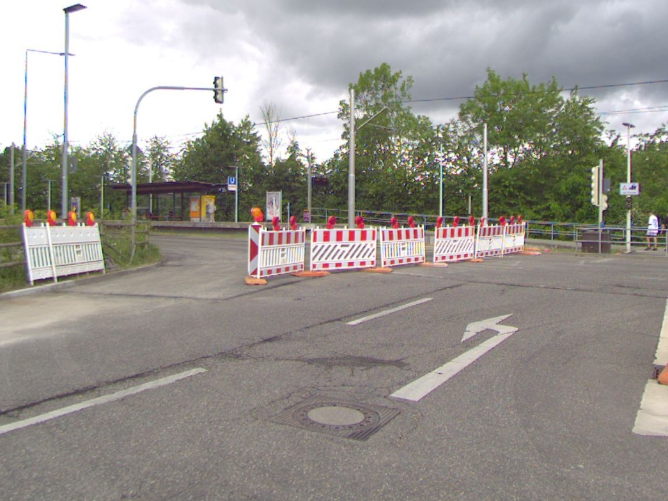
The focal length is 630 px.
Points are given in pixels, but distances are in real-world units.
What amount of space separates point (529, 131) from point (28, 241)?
3423cm

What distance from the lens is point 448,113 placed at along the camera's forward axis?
1870 inches

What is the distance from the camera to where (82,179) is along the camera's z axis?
75834 mm

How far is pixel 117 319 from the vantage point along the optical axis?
26.4 ft

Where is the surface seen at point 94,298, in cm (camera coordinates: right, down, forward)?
(-370, 71, 958)

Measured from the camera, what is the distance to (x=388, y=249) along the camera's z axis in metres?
16.6

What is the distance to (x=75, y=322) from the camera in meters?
7.72

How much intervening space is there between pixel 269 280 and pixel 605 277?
7356mm

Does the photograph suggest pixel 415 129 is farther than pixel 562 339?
Yes

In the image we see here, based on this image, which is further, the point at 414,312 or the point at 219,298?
the point at 219,298

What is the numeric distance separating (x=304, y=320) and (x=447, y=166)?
37268mm

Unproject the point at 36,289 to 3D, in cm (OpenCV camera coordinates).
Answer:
(-498, 63, 1027)

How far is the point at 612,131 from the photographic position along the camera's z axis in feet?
132

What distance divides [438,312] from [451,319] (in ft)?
2.32

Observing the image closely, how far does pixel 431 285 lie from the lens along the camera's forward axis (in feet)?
40.1

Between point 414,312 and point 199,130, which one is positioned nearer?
point 414,312

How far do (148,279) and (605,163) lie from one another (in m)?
36.3

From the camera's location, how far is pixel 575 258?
61.1ft

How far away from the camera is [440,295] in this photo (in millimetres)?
10739

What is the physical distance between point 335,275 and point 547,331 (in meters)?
6.25

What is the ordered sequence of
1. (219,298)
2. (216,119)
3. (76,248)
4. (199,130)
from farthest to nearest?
(199,130) → (216,119) → (76,248) → (219,298)

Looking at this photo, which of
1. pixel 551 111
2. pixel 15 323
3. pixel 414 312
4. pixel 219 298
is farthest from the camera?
pixel 551 111

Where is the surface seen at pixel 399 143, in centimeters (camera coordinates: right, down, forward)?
(479, -770, 4701)
